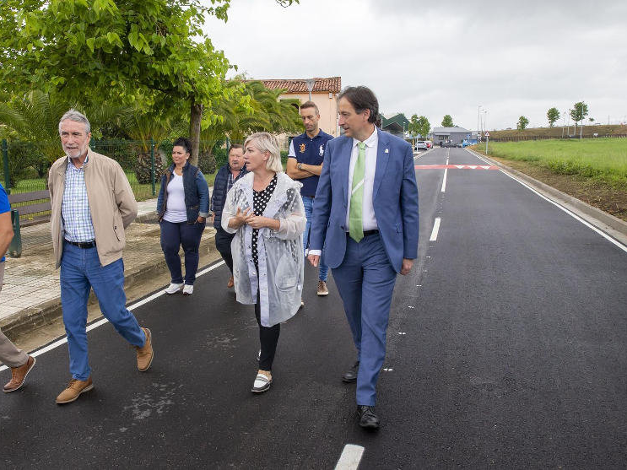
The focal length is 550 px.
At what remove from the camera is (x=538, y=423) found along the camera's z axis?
11.8ft

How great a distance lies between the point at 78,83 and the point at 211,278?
369 centimetres

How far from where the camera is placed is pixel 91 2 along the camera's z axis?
22.0 feet

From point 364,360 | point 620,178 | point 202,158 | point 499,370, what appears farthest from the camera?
point 202,158

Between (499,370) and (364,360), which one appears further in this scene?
(499,370)

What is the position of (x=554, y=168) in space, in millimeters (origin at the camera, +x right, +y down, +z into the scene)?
(11123, -3082, 26364)

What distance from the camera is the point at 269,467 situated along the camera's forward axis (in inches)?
121

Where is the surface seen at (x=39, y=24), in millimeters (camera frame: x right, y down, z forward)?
(-3482, -2669, 6844)

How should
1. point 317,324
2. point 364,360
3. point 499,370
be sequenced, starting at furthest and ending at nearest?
point 317,324
point 499,370
point 364,360

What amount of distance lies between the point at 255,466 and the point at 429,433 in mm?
1106

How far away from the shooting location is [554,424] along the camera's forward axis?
3.60m

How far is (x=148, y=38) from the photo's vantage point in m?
7.74

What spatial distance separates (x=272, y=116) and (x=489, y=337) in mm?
23592

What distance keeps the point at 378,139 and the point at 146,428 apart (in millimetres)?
2405

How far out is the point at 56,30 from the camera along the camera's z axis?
699 cm

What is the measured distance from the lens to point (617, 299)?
6.36 m

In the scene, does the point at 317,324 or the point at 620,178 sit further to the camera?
the point at 620,178

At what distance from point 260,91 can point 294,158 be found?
2208cm

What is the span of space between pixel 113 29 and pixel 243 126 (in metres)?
19.3

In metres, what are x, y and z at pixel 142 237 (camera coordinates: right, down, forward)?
(-3.19, 0.05, 10.15)

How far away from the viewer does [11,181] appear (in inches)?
467

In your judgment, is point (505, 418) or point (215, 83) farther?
point (215, 83)

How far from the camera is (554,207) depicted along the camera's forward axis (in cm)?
1456
